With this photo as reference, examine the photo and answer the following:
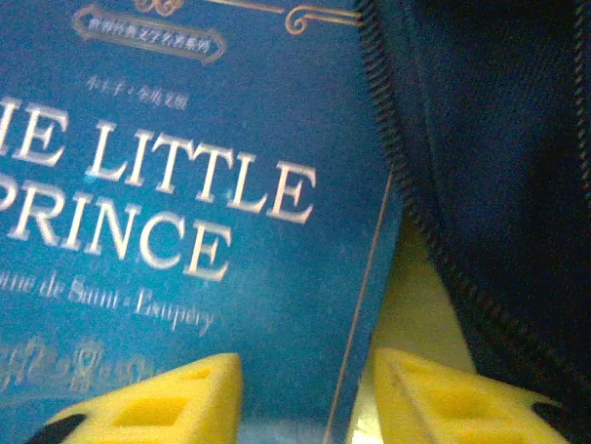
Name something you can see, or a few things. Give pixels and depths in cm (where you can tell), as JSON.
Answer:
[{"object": "cover", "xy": [179, 179], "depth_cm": 9.9}, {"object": "open zip", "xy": [414, 208]}]

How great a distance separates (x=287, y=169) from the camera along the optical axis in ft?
0.32

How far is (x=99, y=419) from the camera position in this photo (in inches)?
2.50

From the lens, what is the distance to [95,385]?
0.10 metres

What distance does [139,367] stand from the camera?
9.7 cm

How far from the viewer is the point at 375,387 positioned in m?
0.09

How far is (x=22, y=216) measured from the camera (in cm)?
9.8

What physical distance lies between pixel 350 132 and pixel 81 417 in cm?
8.3

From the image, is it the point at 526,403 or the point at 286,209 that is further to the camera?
the point at 286,209

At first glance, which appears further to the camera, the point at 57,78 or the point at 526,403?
the point at 57,78

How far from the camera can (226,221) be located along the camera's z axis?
98 millimetres

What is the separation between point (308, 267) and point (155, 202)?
0.04 meters

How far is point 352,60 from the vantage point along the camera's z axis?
0.10 metres

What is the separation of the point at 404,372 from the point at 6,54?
12.6 centimetres

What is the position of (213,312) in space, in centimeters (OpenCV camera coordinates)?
(-2.1, 2.3, 9.8)

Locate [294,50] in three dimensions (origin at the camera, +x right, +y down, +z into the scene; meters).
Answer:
(0.000, -0.045, 0.099)

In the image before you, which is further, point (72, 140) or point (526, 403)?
point (72, 140)

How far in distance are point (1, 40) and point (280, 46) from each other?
7.4 centimetres
